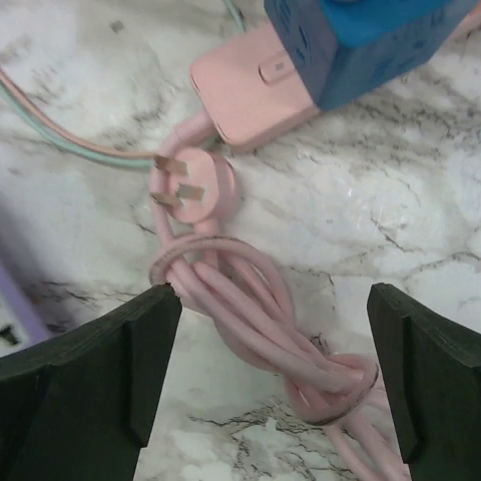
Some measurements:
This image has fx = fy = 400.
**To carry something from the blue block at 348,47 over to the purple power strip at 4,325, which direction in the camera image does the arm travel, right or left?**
left

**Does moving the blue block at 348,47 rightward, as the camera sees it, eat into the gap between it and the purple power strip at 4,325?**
no

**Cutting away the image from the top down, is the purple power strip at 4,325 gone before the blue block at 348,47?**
no

